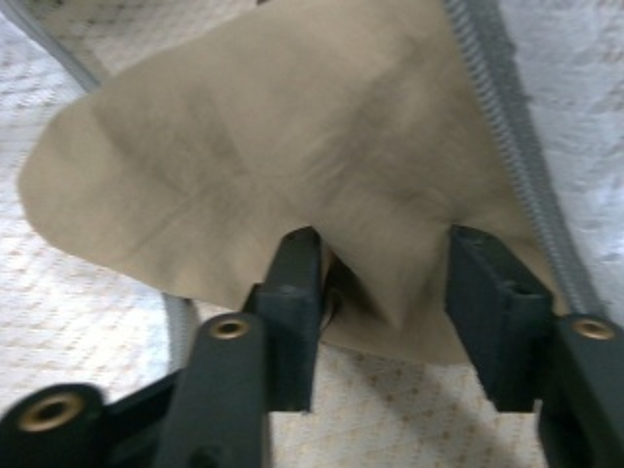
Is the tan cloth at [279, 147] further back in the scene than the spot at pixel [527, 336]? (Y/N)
Y
